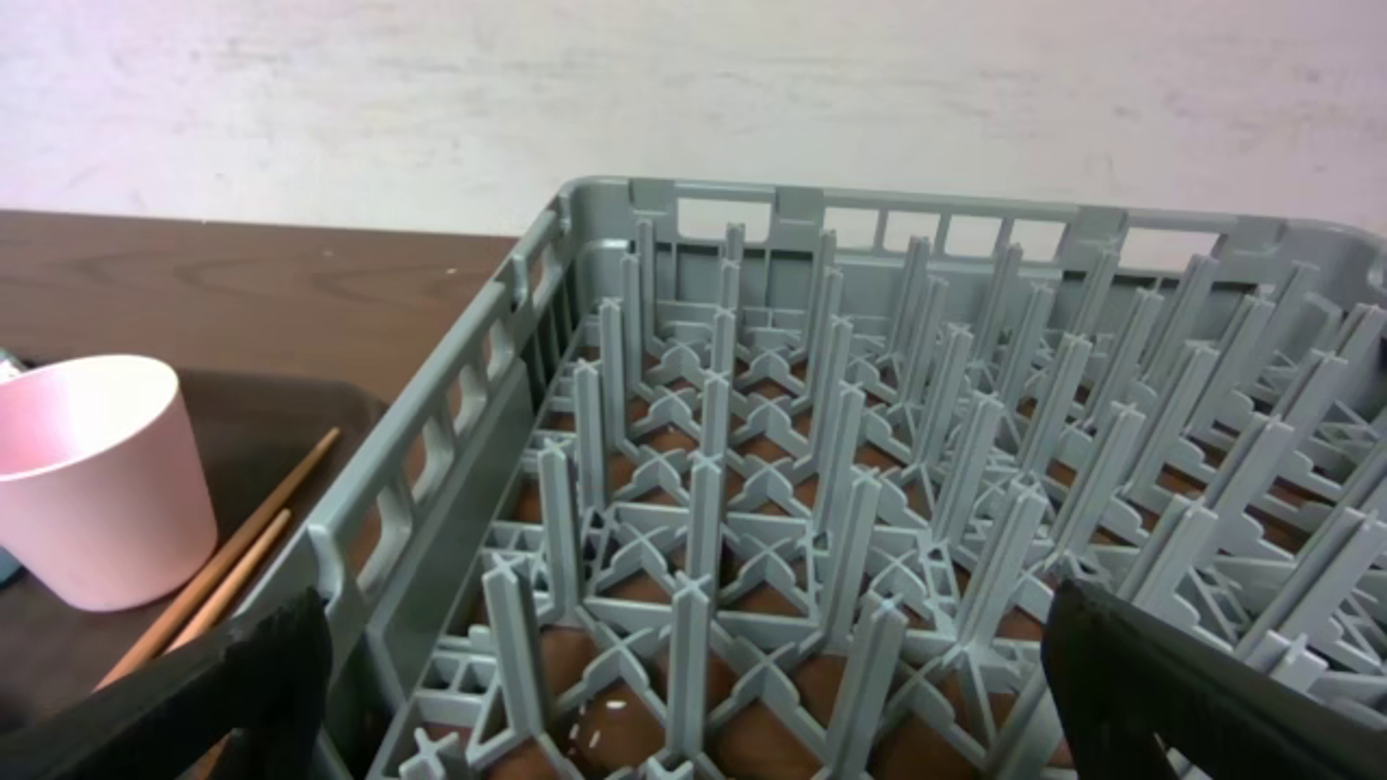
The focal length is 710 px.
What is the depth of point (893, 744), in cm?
24.1
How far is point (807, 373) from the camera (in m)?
0.435
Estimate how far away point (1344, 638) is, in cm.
27.4
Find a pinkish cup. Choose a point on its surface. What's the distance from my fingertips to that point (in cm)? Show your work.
Where the fingertips would meet: pixel (685, 644), depth ≈ 9.5 cm
Pinkish cup: pixel (109, 527), depth ≈ 25.7 cm
Ahead = object depth - fingertip depth = 25.7 - 9.5 = 16.2 cm
Right of the fingertips ≈ -21.3 cm
Down from the fingertips ≈ 1.7 cm
Distance = √(ahead² + right² + down²) = √(16.2² + (-21.3)² + 1.7²) = 26.8 cm
